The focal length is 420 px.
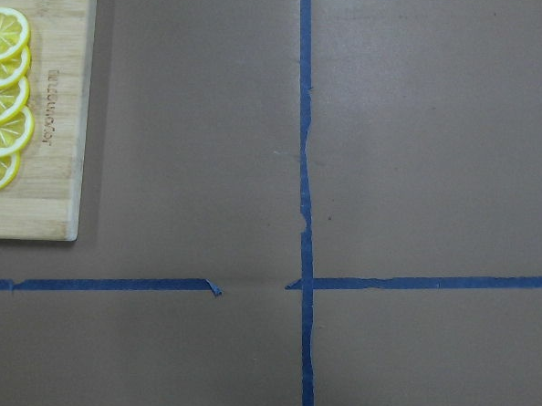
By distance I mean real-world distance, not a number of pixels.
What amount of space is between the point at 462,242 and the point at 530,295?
7.2 cm

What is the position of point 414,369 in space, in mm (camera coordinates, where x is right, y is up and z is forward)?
(123, -142, 359)

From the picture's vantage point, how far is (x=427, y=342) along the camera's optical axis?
0.36m

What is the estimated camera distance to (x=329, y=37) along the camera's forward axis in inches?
15.51

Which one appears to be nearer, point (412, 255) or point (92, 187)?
point (412, 255)

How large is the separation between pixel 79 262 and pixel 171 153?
0.424 feet

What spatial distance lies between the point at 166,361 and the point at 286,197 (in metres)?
0.18

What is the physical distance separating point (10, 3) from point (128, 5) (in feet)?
0.36

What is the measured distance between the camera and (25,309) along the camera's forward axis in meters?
0.39

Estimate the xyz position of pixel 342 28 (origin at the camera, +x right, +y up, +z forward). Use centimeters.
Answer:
(6.7, 16.3, 39.4)

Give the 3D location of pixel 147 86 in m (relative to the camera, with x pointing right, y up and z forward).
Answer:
(-0.117, 0.110, 0.400)

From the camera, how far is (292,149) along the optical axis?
385 mm

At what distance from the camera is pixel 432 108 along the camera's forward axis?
38.1 cm

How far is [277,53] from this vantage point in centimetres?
39.6

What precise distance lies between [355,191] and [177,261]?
0.565ft

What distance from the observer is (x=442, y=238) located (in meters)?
0.37

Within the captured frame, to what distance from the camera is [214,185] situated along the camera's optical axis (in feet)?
1.27

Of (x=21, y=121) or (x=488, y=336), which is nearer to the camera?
(x=488, y=336)

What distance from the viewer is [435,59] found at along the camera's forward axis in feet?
1.27

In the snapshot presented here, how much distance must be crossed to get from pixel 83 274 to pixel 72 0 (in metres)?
0.26
